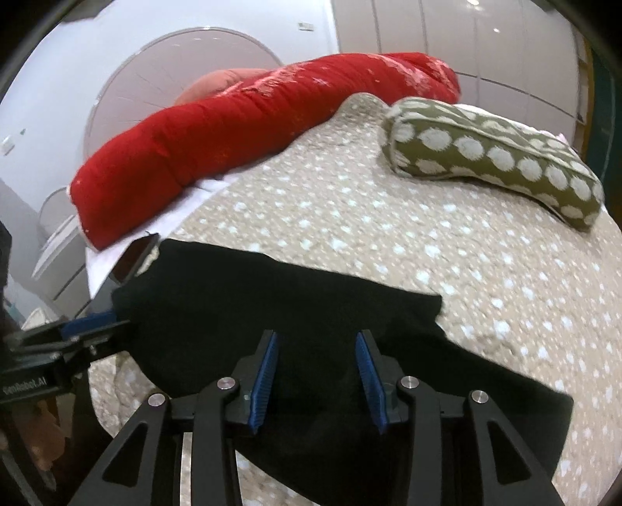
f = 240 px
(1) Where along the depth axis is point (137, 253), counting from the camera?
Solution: It's roughly 0.280 m from the lens.
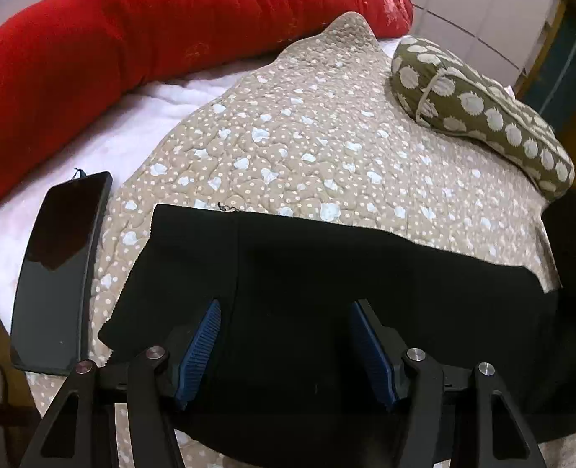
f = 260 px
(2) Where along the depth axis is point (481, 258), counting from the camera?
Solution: It's roughly 0.192 m from the lens.
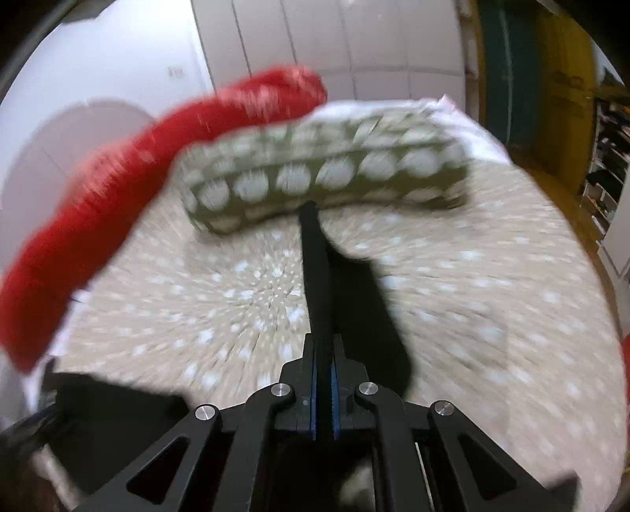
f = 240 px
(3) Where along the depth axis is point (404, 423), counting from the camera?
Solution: It's roughly 0.060 m from the lens.
